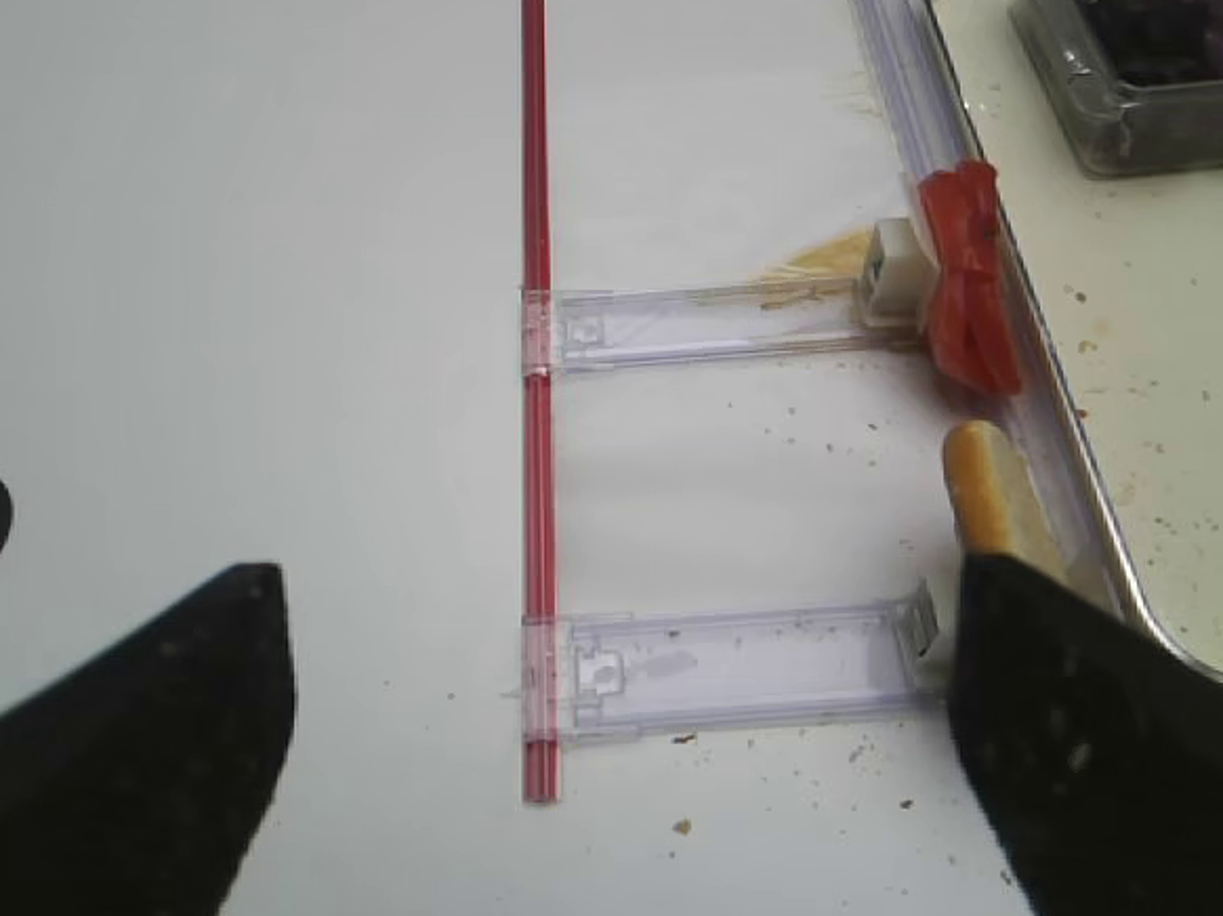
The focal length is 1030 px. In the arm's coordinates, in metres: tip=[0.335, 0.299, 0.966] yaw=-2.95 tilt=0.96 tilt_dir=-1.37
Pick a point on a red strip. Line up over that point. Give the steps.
Red strip: at (541, 551)
Going straight down, the gripper lands at: (627, 899)
Error right in the image ≈ -0.029 m
Error up in the image ≈ 0.108 m
Image right, in the arm's axes = (cos(yaw), sin(yaw)) = (cos(-2.95), sin(-2.95)) = (-0.982, -0.190)
Image up, in the arm's axes = (-sin(yaw), cos(yaw)) = (0.190, -0.982)
Move = error right * image right + error up * image up = -0.029 * (-0.982, -0.190) + 0.108 * (0.190, -0.982) = (0.049, -0.101) m
New position = tip + move = (0.335, 0.299) + (0.049, -0.101) = (0.384, 0.198) m
Distance to move = sqrt(0.049^2 + (-0.101)^2) = 0.112 m
Lined up already (within 0.02 m)? 0.112 >= 0.02, so no
